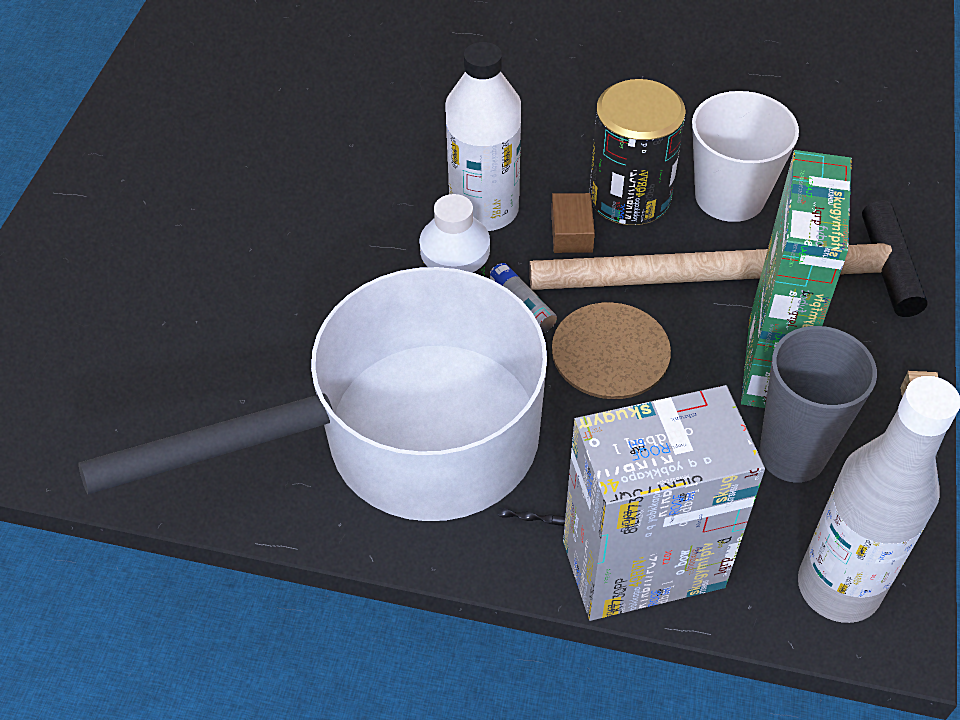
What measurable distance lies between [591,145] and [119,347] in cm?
46.8

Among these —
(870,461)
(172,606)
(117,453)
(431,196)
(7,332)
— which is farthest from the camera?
(172,606)

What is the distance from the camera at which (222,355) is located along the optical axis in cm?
99.8

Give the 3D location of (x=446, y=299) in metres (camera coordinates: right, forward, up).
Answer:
(-0.026, 0.951, 0.047)

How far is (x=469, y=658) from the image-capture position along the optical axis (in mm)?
1737

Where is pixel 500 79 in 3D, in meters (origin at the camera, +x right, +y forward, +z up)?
(0.016, 0.976, 0.225)

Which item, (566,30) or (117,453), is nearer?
(117,453)

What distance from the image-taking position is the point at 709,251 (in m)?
1.062

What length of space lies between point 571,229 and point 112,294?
39.7 cm

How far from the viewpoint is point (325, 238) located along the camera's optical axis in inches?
42.35

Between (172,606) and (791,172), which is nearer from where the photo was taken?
(791,172)

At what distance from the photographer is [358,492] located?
0.911m

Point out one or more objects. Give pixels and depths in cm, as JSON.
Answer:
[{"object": "pot", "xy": [398, 392], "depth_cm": 96.9}, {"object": "can", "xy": [635, 151], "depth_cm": 100.6}]

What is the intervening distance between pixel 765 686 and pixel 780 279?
1.026m

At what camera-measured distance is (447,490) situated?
0.867 meters

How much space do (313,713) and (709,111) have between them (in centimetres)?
104.2

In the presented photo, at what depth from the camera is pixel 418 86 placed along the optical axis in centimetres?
119.7

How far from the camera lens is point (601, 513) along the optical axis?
2.434ft
